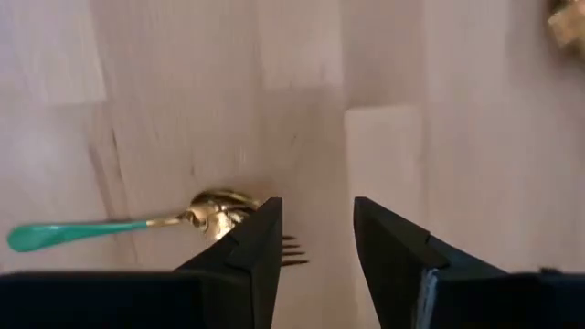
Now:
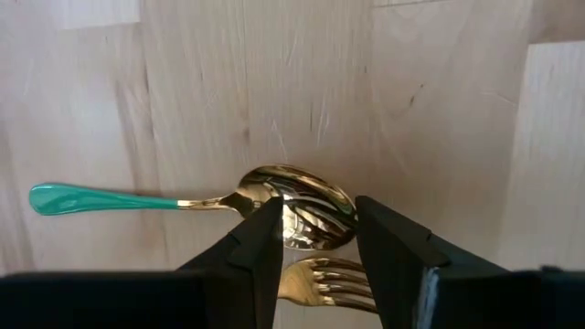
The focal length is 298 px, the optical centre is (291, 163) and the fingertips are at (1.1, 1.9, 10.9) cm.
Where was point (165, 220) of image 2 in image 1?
[135, 237]
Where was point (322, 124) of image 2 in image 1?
[241, 160]
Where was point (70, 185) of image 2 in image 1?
[48, 224]
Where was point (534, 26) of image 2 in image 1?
[345, 100]
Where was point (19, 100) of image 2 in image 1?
out of view
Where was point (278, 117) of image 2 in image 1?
[212, 158]
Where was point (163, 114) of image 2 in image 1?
[130, 162]
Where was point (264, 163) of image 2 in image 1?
[206, 188]
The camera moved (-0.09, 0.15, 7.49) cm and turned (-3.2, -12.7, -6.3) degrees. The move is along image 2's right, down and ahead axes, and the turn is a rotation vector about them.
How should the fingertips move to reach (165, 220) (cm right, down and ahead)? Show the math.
Same point in image 1: (135, 237)
Lens distortion: small
Without the rotation = (135, 237) rotated by (3.2, 12.7, 6.3) degrees = (207, 202)
Parallax in x = 207 - 165 = 42 px
Pixels from centre = 207 - 291 = -84 px
Depth = (focal length * move right - pixels from centre * move ahead) / parallax = (298 * (-0.09) - (-84) * 7.49) / 42 = (-26.82 - (-629.16)) / 42 = 602.34 / 42 = 14.3 cm
Right of the camera = (x - centre x) * depth / focal length = (165 - 291) * 14.3 / 298 = -6.0 cm
Down from the camera = (y - centre y) * depth / focal length = (220 - 163) * 14.3 / 298 = 2.7 cm
Offset = (right, down, depth) - fingertips = (-6.0, 2.7, 14.3) - (1.1, 1.9, 10.9) = (-7.1, 0.8, 3.4) cm
If I closed now, would that point be between the fingertips? no
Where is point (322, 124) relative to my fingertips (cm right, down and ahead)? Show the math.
Same point in image 1: (241, 160)
Lens distortion: small
Without the rotation = (241, 160) rotated by (3.2, 12.7, 6.3) degrees = (309, 142)
Parallax in y = 142 - 124 = 18 px
Pixels from centre = 142 - 163 = -21 px
Depth = (focal length * move down - pixels from centre * move ahead) / parallax = (298 * 0.15 - (-21) * 7.49) / 18 = (44.7 - (-157.29)) / 18 = 201.99 / 18 = 11.2 cm
Right of the camera = (x - centre x) * depth / focal length = (322 - 291) * 11.2 / 298 = 1.2 cm
Down from the camera = (y - centre y) * depth / focal length = (124 - 163) * 11.2 / 298 = -1.5 cm
Offset = (right, down, depth) - fingertips = (1.2, -1.5, 11.2) - (1.1, 1.9, 10.9) = (0.1, -3.4, 0.3) cm
If I closed now, would that point be between the fingertips? no
